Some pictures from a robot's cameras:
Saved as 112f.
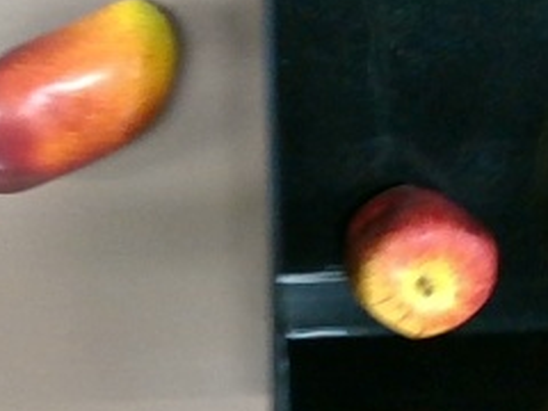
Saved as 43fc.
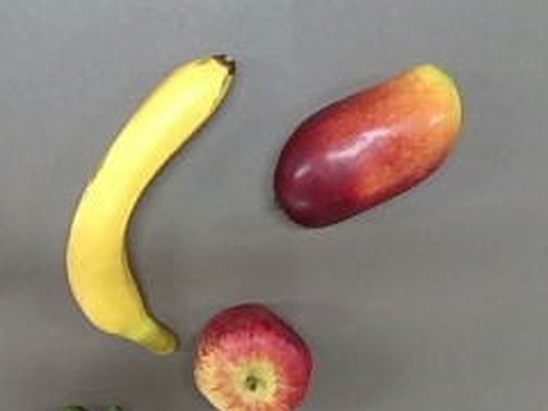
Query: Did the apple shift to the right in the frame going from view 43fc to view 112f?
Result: Yes.
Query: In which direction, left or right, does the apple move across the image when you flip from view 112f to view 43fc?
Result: Left.
